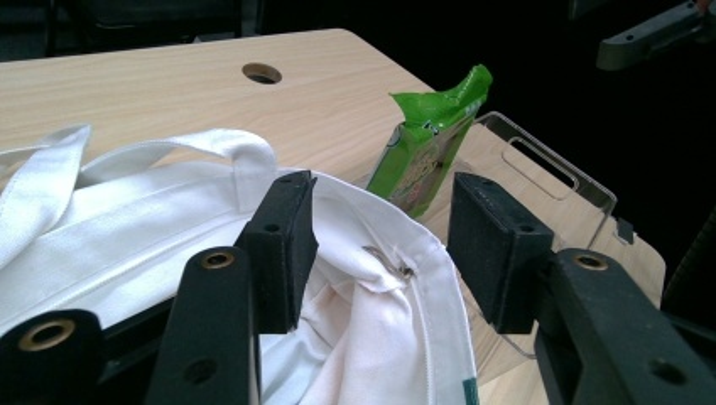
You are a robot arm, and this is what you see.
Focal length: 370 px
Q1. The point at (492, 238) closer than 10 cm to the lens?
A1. Yep

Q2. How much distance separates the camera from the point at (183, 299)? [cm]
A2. 6 cm from the camera.

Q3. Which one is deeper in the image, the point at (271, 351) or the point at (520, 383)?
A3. the point at (520, 383)

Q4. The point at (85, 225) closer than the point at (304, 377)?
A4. Yep

